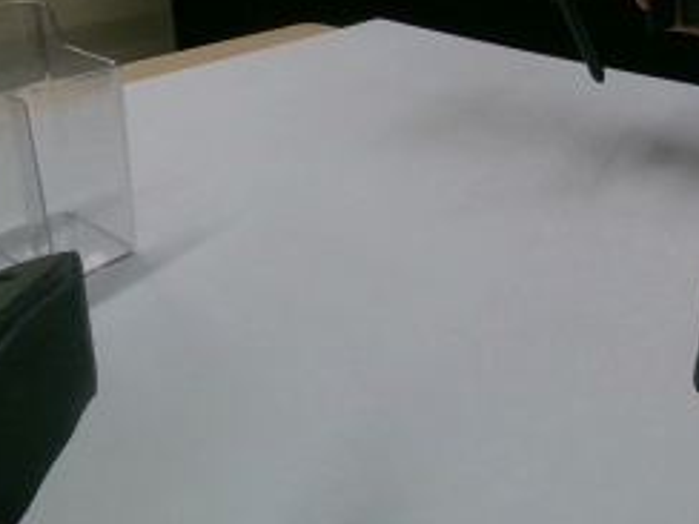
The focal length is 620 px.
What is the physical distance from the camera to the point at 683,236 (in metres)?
0.336

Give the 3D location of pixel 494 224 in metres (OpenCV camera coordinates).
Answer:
(0.077, -0.020, 0.332)

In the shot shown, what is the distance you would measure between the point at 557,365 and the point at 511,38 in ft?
3.944

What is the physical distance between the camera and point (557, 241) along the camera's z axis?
1.055 ft

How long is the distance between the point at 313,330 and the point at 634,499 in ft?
0.401

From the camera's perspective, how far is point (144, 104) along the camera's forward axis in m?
0.436

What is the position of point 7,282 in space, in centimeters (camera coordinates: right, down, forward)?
(-4.3, 0.2, 7.7)

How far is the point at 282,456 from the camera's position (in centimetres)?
19.5

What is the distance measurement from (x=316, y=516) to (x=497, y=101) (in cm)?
40.1

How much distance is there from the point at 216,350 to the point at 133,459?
54 millimetres

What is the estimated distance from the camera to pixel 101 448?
0.628 ft

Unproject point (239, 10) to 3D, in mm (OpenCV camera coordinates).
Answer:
(-280, -639, 1532)

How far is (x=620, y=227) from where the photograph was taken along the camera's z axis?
338 mm

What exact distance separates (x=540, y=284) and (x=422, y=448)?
11.6cm

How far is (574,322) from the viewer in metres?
0.266

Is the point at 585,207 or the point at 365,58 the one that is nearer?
the point at 585,207

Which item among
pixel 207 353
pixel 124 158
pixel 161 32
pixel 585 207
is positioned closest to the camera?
pixel 207 353

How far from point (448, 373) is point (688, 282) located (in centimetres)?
14.5

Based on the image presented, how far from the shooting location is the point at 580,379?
9.29 inches

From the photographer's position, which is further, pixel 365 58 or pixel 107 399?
pixel 365 58

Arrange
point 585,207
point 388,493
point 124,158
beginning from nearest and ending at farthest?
point 388,493
point 124,158
point 585,207

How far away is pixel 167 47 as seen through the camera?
1.976 meters

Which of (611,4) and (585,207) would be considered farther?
(611,4)
